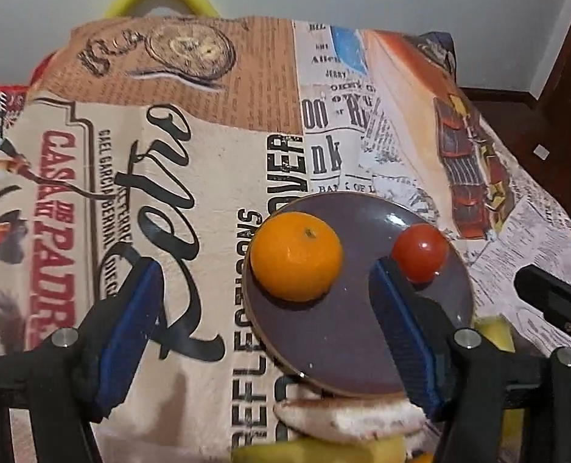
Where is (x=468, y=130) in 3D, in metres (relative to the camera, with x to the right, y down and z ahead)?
(0.269, -0.138, 0.487)

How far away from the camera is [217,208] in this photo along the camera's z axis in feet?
1.11

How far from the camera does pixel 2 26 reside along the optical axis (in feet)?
2.88

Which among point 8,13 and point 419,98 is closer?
point 419,98

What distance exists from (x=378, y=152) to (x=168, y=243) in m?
0.26

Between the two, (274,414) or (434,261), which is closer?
(274,414)

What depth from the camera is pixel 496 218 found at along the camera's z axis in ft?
1.26

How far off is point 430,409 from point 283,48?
1.819ft

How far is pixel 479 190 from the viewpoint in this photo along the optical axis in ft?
1.32

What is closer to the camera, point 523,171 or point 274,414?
point 274,414

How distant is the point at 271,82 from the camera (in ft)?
1.56

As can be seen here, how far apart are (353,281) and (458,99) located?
1.313 ft

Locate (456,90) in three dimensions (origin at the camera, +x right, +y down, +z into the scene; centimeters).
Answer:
(28.8, -22.2, 54.3)

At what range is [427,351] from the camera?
0.250 feet

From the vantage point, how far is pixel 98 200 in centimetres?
31.7

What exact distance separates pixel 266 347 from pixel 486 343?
206 millimetres

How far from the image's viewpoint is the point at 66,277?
0.26 metres
